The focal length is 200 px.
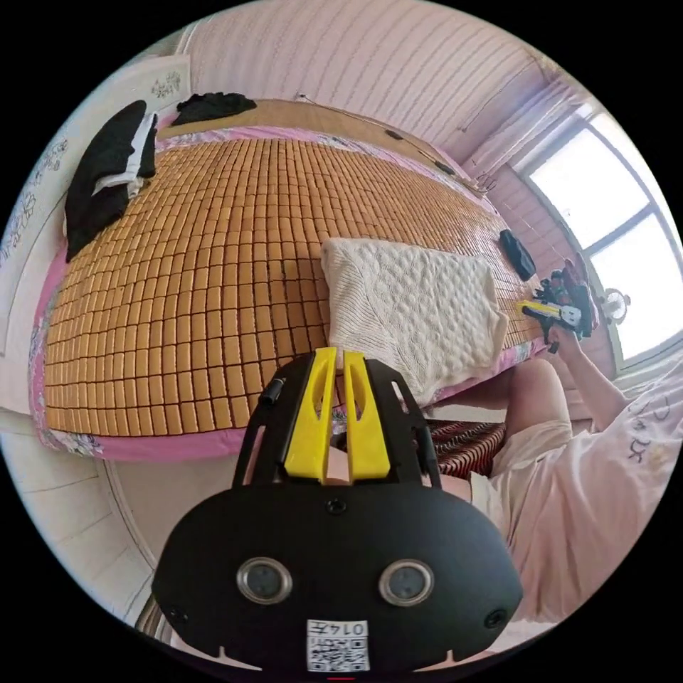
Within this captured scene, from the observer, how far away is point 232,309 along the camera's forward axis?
0.947 feet

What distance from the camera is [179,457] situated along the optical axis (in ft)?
0.708

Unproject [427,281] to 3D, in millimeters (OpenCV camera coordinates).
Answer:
(187, -149, 408)

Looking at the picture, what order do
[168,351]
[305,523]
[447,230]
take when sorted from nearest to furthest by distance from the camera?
[305,523]
[168,351]
[447,230]

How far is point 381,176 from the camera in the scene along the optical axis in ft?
1.906

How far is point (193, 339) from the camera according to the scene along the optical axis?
0.258 metres

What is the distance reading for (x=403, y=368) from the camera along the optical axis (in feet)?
1.128

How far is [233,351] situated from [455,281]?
505 mm

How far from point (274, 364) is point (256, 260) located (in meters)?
0.195

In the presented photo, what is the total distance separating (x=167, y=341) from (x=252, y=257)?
0.205m

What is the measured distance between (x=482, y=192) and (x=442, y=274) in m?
1.375

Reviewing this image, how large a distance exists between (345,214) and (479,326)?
0.454 meters

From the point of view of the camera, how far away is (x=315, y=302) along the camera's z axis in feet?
1.109

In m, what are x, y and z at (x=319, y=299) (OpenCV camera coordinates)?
(-0.040, -0.086, 0.342)

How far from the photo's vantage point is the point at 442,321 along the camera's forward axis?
413 millimetres

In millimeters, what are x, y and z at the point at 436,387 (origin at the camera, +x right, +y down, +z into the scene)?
(198, 82, 394)

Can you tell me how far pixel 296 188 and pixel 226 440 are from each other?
56.8 centimetres

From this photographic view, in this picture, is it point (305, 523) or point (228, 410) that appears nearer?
point (305, 523)

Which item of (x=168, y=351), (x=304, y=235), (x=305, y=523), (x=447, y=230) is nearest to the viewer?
(x=305, y=523)

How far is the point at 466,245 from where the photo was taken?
63.1 centimetres

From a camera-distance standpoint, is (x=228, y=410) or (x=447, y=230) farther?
(x=447, y=230)

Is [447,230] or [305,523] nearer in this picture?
[305,523]

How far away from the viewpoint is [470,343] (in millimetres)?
437
